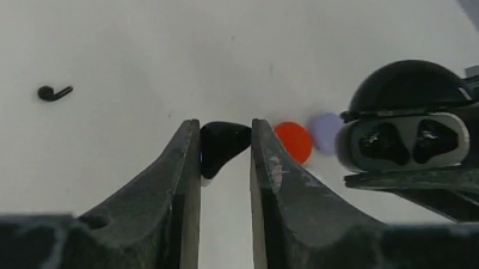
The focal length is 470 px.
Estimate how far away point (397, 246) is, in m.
0.033
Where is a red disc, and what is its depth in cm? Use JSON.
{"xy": [295, 139], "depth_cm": 50.6}
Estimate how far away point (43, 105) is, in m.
0.445
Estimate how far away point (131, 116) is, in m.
0.472
